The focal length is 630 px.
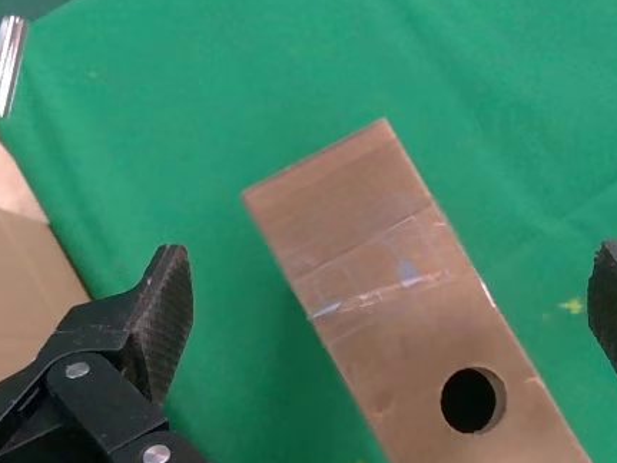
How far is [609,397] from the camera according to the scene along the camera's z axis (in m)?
0.41

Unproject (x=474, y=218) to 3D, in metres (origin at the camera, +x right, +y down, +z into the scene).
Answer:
(0.113, -0.009, 0.415)

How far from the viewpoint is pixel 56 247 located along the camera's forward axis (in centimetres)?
41.4

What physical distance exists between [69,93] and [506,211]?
30.2 cm

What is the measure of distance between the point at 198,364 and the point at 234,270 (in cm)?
6.5

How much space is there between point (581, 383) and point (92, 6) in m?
0.42

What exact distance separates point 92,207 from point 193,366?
0.12m

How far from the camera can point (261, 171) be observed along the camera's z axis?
41.6 cm

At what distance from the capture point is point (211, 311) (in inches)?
16.21

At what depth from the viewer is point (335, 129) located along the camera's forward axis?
0.42 metres

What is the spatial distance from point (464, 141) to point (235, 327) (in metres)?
0.20

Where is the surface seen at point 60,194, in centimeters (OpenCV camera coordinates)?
(-16.2, -2.4, 41.9)

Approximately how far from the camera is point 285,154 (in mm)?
417

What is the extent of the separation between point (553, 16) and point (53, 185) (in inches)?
14.15

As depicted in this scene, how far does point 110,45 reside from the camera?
42.4cm

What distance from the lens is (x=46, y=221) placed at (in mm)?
422

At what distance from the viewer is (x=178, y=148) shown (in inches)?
16.46

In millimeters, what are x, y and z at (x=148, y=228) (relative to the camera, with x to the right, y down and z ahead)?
(-104, -2, 415)
